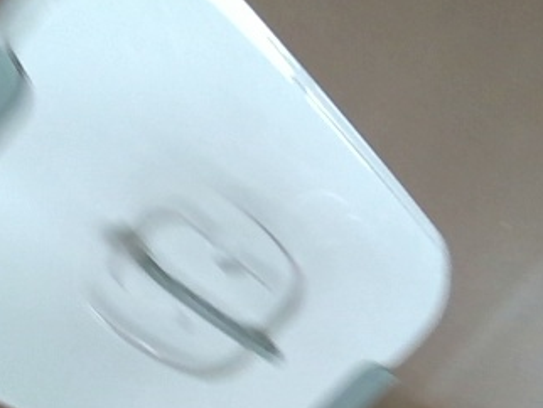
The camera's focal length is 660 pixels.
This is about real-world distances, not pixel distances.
Q: I'm wondering how far the spot at <179, 368> is from the spot at <363, 397>.
A: Roughly 140 millimeters.
Q: the depth at the spot at <462, 58>?
A: 568 millimeters.
Q: how much farther is the spot at <461, 187> compared to the spot at <32, 354>
A: Looks like 293 millimeters.
